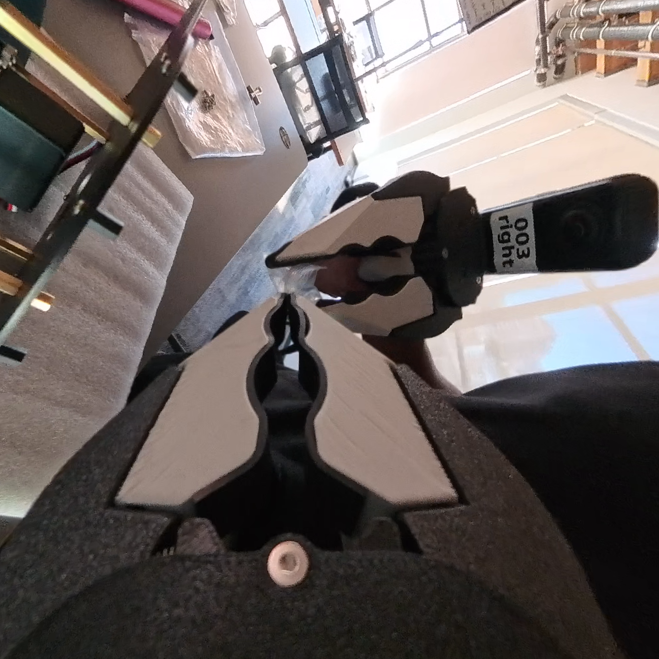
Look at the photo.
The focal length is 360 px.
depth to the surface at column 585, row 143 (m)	3.50
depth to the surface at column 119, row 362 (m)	0.23
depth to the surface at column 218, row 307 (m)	2.03
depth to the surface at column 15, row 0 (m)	0.10
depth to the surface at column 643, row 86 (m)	3.81
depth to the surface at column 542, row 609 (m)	0.05
